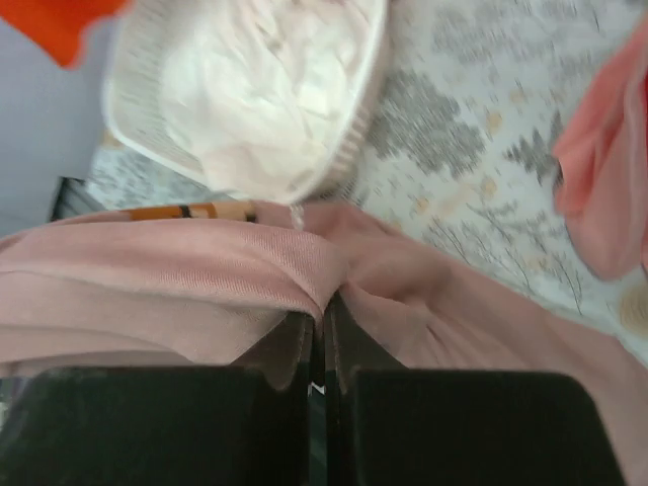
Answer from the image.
**What's the camera's distance to the spot at [514, 51]?**
Roughly 0.344 m.

**Roughly how far is the spot at [424, 213] from the spot at [514, 51] in the actual scene?**
Roughly 0.160 m.

**How far is the spot at [171, 252] from where the picture was taken?**
Roughly 0.136 m.

**How long would a straight line from the spot at [467, 160] to the spot at [171, 252] be?**
Roughly 0.302 m.

**Which one is more distant from the lens: the spot at [424, 213] or the spot at [27, 97]?**
The spot at [27, 97].

**Which is at less depth: the spot at [467, 160] or the spot at [303, 335]?**
The spot at [303, 335].

**From this vantage point, how far off is the spot at [484, 113]?**
Roughly 0.355 m.

